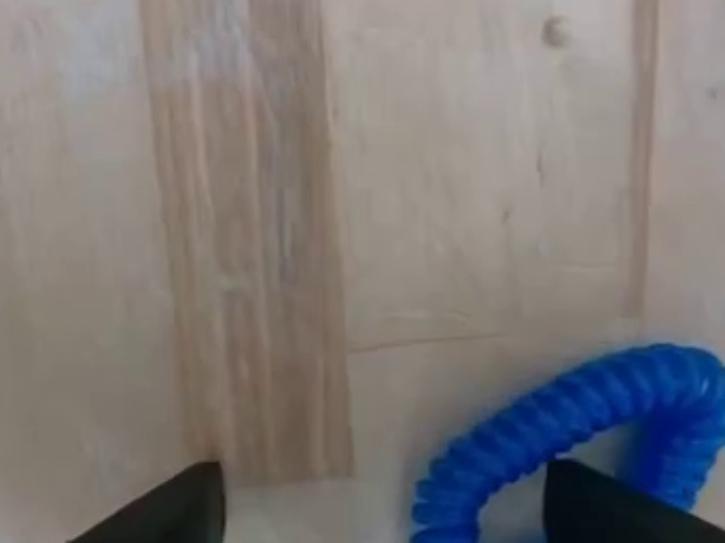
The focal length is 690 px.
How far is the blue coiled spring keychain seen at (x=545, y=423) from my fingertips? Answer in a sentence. The gap from the gripper tips to the blue coiled spring keychain seen at (x=545, y=423) is around 1.1 in.
